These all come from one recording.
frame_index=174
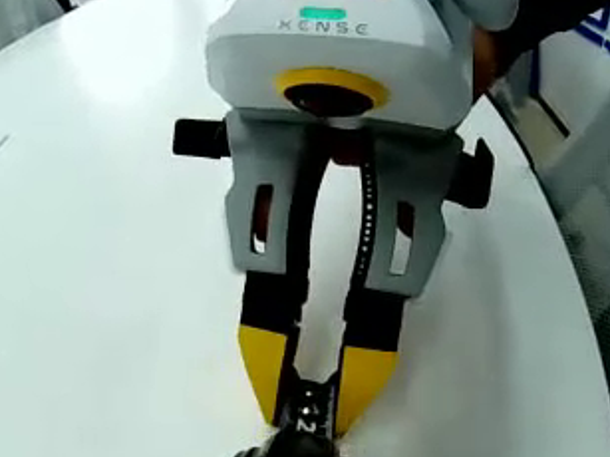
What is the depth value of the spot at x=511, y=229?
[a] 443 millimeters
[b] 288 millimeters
b
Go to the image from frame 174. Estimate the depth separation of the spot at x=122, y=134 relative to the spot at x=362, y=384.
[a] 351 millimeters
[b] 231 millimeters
b
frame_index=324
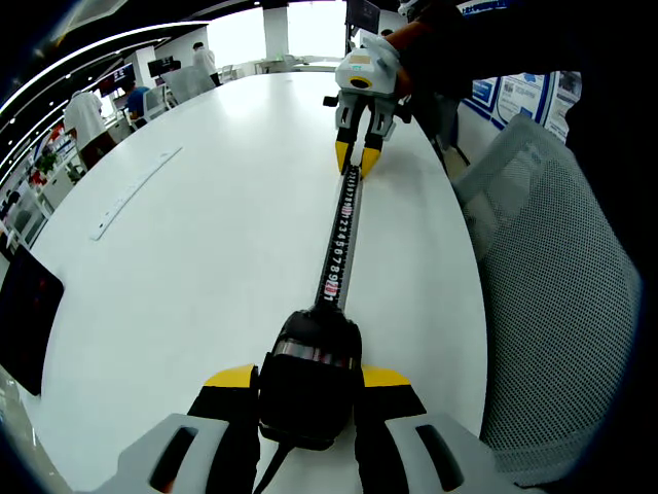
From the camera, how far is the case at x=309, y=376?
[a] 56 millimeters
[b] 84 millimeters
b
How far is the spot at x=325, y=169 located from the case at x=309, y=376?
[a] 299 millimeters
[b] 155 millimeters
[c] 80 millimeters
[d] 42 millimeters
a
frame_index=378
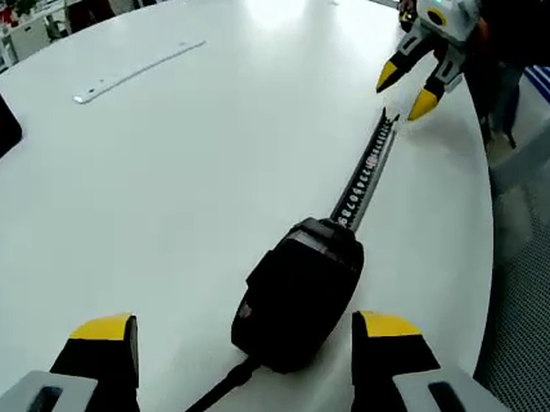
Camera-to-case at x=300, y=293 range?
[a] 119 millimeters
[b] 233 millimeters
a
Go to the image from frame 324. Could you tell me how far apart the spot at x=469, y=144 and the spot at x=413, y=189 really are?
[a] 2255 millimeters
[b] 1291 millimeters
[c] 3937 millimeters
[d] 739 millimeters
a
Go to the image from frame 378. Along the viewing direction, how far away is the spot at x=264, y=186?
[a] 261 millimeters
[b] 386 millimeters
a
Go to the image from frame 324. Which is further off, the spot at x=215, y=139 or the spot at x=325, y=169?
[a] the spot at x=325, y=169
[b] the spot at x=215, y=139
b
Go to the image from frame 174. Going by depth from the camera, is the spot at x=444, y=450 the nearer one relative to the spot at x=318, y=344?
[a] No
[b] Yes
b
